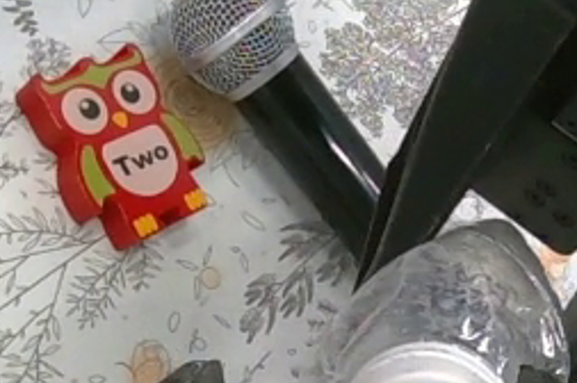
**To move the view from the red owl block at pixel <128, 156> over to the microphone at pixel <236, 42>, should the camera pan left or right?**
right

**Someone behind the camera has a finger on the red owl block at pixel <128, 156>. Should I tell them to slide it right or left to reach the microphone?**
right

